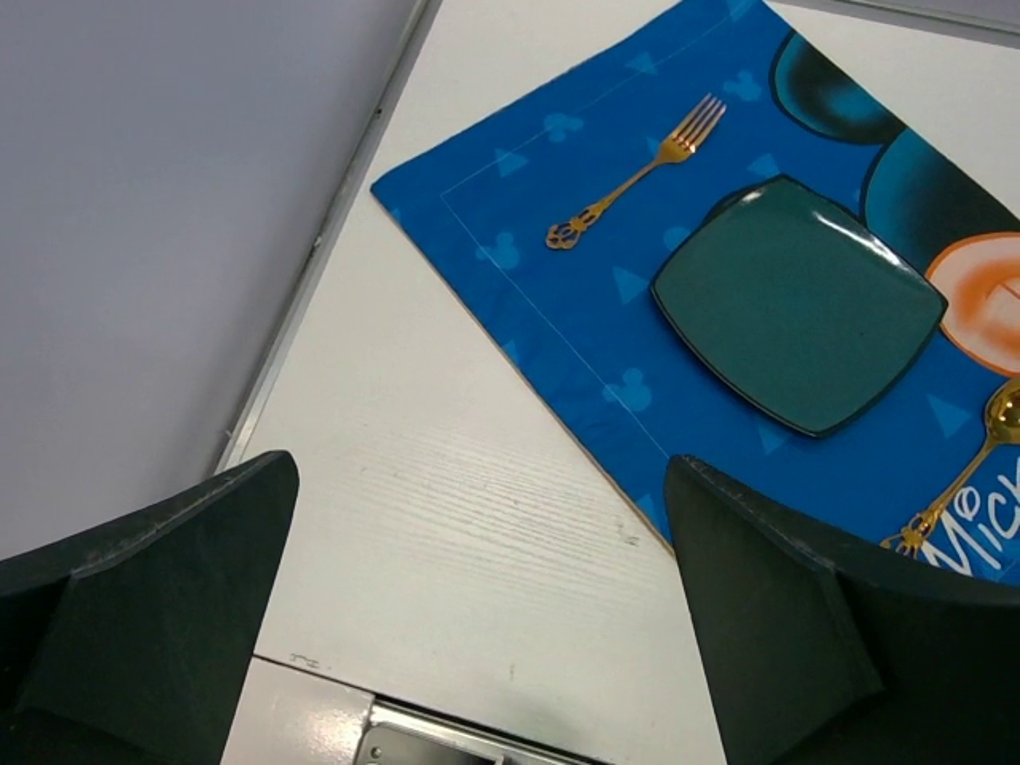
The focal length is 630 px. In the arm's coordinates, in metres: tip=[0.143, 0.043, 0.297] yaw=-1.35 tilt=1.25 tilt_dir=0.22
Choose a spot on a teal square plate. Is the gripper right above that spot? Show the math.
Teal square plate: at (808, 317)
Going straight down, the gripper lands at: (497, 574)
Error right in the picture ≈ 0.238 m
Error up in the picture ≈ 0.188 m
Picture right, in the arm's axes = (cos(yaw), sin(yaw)) = (cos(-1.35), sin(-1.35)) = (0.219, -0.976)
Picture up, in the arm's axes = (-sin(yaw), cos(yaw)) = (0.976, 0.219)
Move = error right * picture right + error up * picture up = 0.238 * (0.219, -0.976) + 0.188 * (0.976, 0.219) = (0.236, -0.191) m
Goal = tip + move = (0.143, 0.043) + (0.236, -0.191) = (0.379, -0.148) m
Distance to move = sqrt(0.236^2 + (-0.191)^2) = 0.304 m
Lined up (within 0.02 m)? 0.304 >= 0.02, so no
